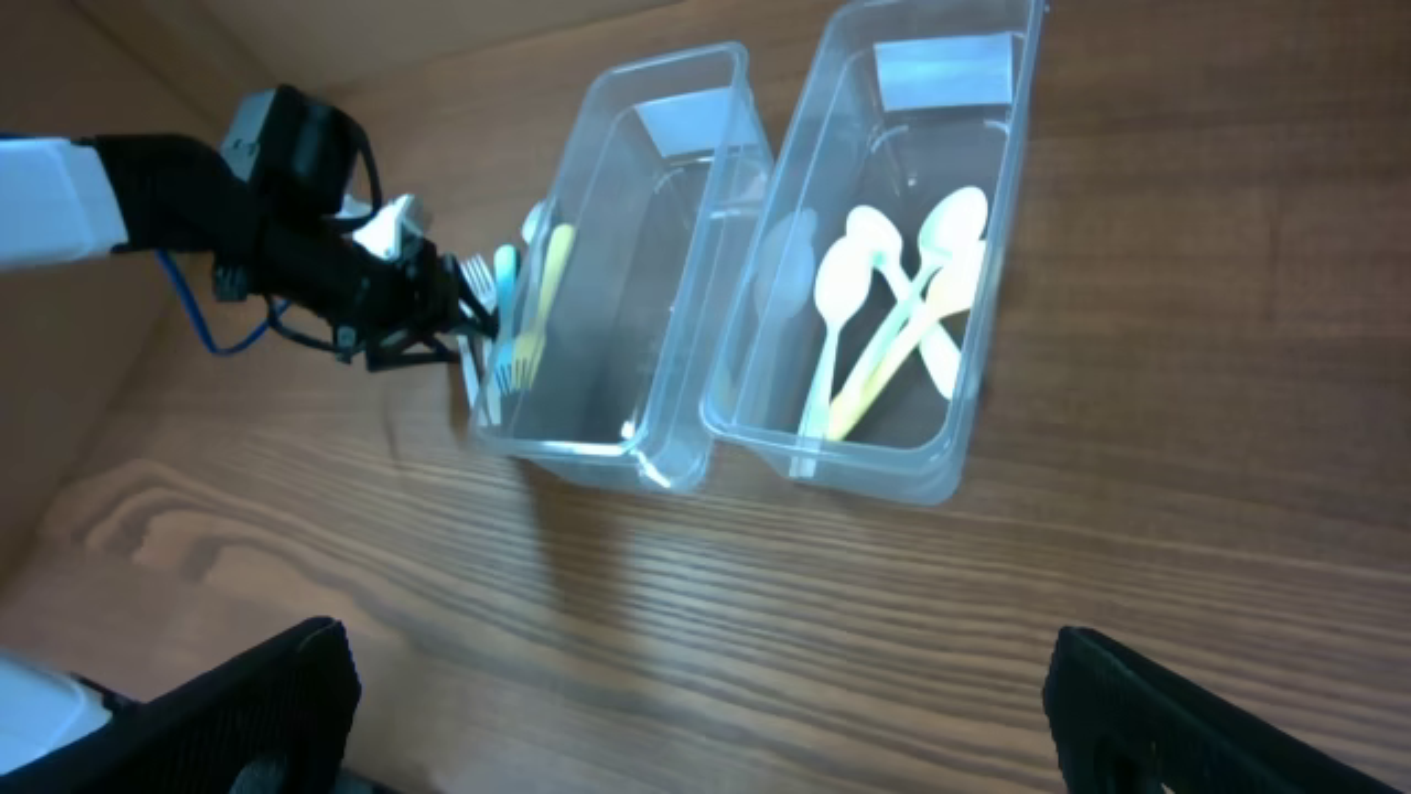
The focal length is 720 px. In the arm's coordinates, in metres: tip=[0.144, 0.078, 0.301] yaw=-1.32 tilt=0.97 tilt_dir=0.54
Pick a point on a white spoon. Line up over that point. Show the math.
White spoon: pixel (845, 267)
Spot straight below the gripper: (936, 739)
Gap right in the image ≈ -0.018 m
Gap up in the image ≈ 0.284 m
Image right, in the arm's axes = (cos(yaw), sin(yaw)) = (cos(-1.32), sin(-1.32)) = (0.248, -0.969)
Image up, in the arm's axes = (-sin(yaw), cos(yaw)) = (0.969, 0.248)
Move = gap right × image right + gap up × image up = -0.018 × (0.248, -0.969) + 0.284 × (0.969, 0.248) = (0.271, 0.088) m
Target = tip + move = (0.144, 0.078) + (0.271, 0.088) = (0.415, 0.166) m
Distance to move = √(0.271² + 0.088²) = 0.285 m
Already lined up (within 0.02 m)? 0.285 ≥ 0.02, so no
